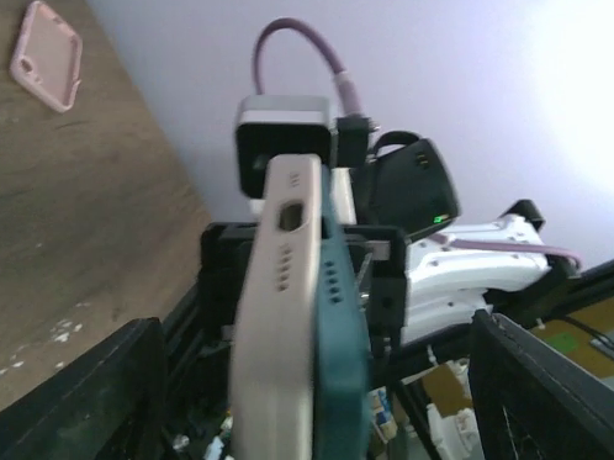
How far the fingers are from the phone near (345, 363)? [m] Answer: I estimate 0.025 m.
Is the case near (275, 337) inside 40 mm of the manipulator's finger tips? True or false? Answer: True.
